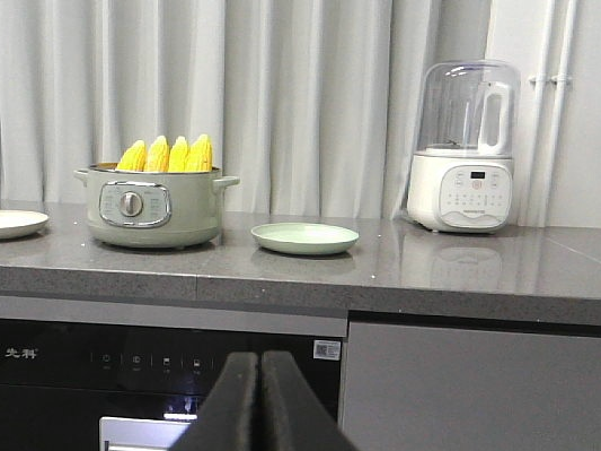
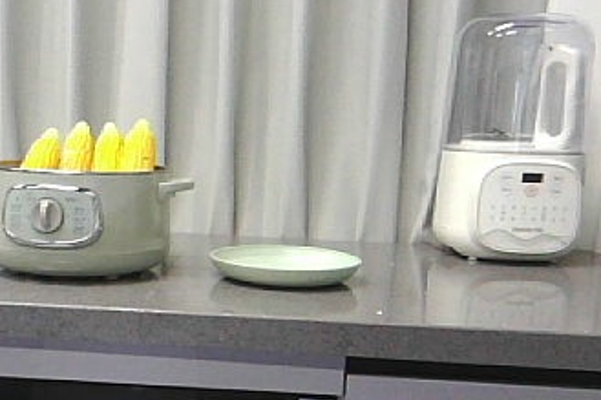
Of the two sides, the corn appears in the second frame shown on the left.
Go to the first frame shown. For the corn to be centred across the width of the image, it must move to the right.
